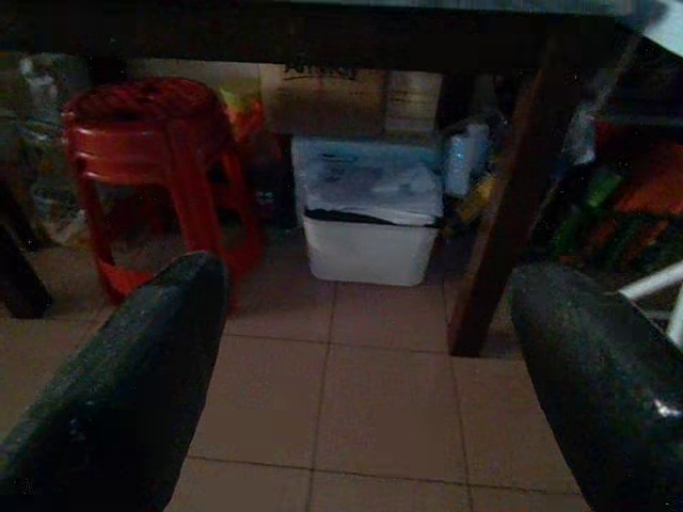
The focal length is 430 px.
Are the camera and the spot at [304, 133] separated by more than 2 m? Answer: no
